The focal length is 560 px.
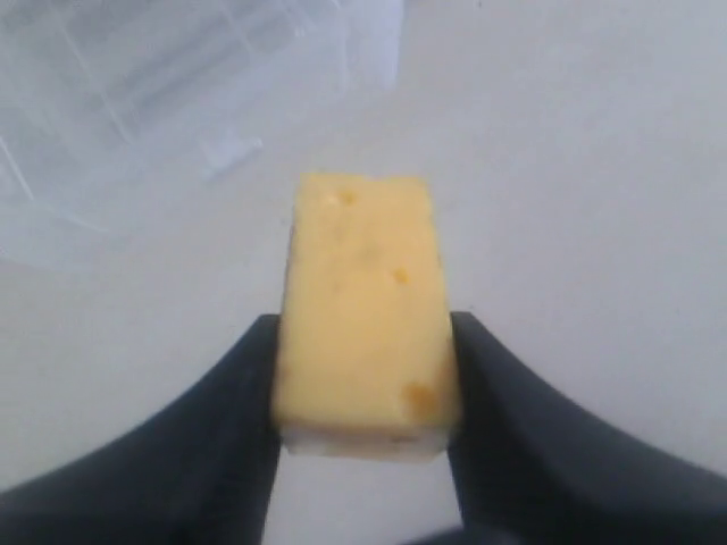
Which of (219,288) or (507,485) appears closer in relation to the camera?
(507,485)

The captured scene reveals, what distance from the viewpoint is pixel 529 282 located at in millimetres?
371

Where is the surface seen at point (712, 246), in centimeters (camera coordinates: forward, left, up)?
(36.6, -22.8, 0.0)

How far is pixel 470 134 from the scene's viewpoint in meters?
0.414

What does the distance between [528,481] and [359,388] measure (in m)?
0.039

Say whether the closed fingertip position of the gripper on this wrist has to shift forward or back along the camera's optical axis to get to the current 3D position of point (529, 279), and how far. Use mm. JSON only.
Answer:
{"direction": "forward", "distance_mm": 252}

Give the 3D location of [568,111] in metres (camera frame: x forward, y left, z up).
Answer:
(0.411, -0.151, 0.099)

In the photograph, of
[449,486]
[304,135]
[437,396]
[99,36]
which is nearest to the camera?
[449,486]

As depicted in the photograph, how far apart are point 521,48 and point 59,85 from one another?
1.055 feet

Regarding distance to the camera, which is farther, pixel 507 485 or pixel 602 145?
pixel 602 145

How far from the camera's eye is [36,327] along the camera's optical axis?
1.325ft

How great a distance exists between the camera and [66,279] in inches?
16.30

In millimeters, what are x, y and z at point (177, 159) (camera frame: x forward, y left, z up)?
(408, 133, 64)

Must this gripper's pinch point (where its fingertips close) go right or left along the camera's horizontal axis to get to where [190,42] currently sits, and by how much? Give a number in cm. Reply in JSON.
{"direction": "left", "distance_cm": 10.3}

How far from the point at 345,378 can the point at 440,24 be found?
0.411 m

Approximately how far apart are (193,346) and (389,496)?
12.94 inches

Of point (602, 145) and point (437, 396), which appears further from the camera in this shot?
point (602, 145)

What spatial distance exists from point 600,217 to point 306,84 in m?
0.232

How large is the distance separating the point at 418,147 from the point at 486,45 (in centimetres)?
10.2

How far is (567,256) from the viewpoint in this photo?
374mm

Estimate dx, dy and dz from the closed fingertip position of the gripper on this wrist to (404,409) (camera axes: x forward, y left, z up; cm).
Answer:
(-3.5, -0.5, 0.7)

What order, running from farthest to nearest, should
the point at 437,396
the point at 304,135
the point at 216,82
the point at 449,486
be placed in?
the point at 304,135, the point at 216,82, the point at 437,396, the point at 449,486

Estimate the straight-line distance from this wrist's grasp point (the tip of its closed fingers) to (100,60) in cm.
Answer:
27.3

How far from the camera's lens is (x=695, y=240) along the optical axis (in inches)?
14.51

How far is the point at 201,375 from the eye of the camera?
0.376 m

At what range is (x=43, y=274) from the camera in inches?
16.47

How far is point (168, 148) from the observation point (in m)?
0.393
